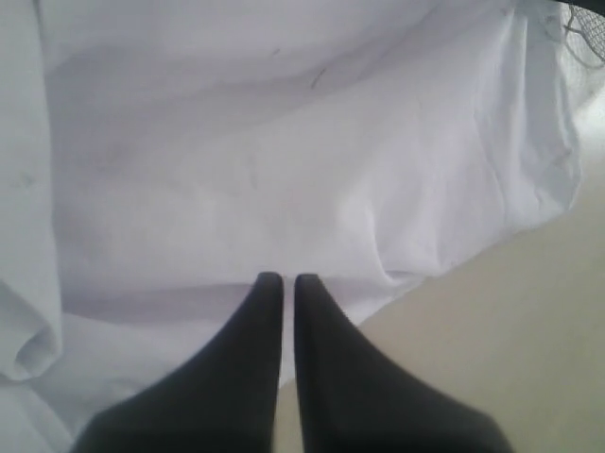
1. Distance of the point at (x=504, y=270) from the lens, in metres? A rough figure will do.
It's about 0.32 metres away.
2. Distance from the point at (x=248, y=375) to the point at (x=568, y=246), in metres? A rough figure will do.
0.36 metres
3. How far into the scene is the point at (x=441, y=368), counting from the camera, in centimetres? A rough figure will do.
Estimated at 27 centimetres.
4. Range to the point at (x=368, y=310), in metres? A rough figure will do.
Around 0.25 metres.
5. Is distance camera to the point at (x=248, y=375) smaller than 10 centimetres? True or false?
True
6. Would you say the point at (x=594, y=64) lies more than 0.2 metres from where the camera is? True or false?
True
